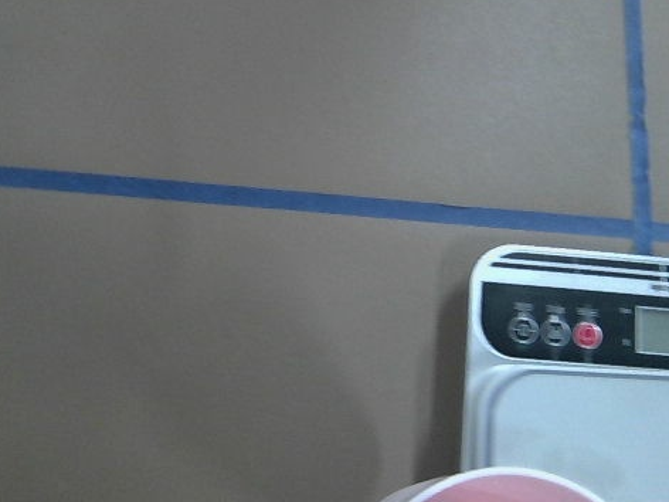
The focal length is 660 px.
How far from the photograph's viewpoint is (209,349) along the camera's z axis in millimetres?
297

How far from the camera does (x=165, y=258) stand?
0.998 feet

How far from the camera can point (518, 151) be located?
0.336 meters

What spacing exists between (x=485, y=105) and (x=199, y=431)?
21.2cm

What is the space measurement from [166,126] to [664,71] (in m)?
0.259

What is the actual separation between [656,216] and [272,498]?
23.2cm

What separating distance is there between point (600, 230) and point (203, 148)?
0.199 m

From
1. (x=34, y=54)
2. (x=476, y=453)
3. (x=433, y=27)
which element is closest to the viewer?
(x=476, y=453)

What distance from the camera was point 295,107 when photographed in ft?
1.078

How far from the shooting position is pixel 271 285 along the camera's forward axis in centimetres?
30.7

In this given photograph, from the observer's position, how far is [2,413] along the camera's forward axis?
11.08 inches

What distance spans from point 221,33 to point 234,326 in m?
0.148

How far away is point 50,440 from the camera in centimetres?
28.1

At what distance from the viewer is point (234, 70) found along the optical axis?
1.081 ft

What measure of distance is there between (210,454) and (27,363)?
0.091 metres

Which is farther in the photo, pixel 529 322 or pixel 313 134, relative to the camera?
pixel 313 134

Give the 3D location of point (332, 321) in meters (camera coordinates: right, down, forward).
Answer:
(-0.001, 0.033, 0.306)

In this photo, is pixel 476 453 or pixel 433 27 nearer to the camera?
pixel 476 453

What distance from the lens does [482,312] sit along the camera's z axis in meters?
0.301

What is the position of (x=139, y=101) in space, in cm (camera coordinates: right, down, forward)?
(-9.5, -7.3, 32.0)

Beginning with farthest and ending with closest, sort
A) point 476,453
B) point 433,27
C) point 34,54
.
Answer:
point 433,27 → point 34,54 → point 476,453

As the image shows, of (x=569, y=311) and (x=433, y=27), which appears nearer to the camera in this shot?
(x=569, y=311)

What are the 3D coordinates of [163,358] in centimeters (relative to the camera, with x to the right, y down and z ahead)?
(-7.7, 4.8, 29.4)
